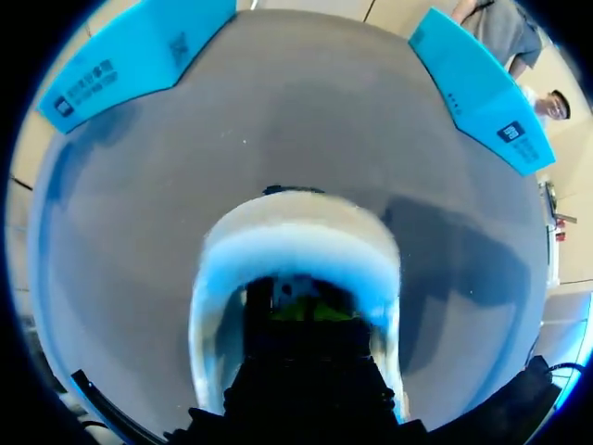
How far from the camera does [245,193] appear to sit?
0.148 meters

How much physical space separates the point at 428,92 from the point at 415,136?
13.8 cm

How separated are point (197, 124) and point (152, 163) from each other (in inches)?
2.34

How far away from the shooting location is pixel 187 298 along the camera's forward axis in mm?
127

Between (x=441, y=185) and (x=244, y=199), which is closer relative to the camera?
(x=244, y=199)

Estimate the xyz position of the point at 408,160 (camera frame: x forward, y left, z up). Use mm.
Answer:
(180, -105, 71)

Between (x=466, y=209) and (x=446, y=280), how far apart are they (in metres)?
0.097

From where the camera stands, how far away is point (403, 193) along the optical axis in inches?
6.78

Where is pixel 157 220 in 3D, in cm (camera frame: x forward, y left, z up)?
(13.1, 13.2, 0.7)

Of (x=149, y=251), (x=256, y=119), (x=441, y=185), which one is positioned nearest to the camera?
(x=149, y=251)

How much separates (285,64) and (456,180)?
0.259 meters

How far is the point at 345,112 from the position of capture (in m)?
0.176

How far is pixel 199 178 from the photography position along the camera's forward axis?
14.3 centimetres

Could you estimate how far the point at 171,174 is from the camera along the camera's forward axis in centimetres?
13.9

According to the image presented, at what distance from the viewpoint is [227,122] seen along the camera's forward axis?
15.4cm

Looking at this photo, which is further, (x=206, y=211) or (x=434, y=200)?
(x=434, y=200)

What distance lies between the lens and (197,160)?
5.69 inches

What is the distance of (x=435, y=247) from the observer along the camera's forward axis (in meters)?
0.170

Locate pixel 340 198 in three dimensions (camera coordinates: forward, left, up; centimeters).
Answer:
(16.0, -2.6, 2.4)

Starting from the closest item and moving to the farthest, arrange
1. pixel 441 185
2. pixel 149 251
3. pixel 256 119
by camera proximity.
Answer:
pixel 149 251, pixel 256 119, pixel 441 185

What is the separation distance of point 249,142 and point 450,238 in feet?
0.749

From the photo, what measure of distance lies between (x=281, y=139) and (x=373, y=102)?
126 millimetres

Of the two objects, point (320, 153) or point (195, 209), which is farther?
point (320, 153)
